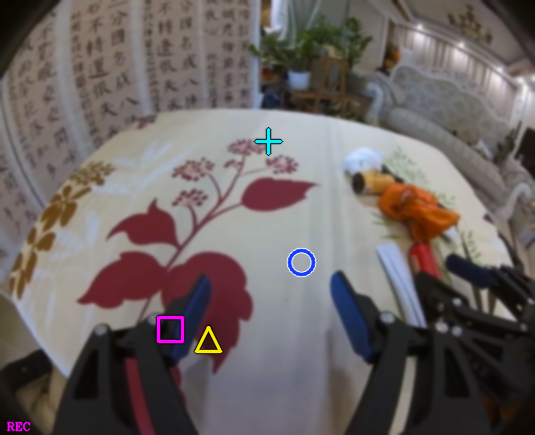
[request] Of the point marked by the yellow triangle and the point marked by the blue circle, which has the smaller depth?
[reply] point marked by the yellow triangle
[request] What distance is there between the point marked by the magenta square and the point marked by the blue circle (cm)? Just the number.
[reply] 10.9
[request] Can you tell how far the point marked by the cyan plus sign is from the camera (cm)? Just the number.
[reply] 29.1
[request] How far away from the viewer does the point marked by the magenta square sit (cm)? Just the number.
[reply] 6.9
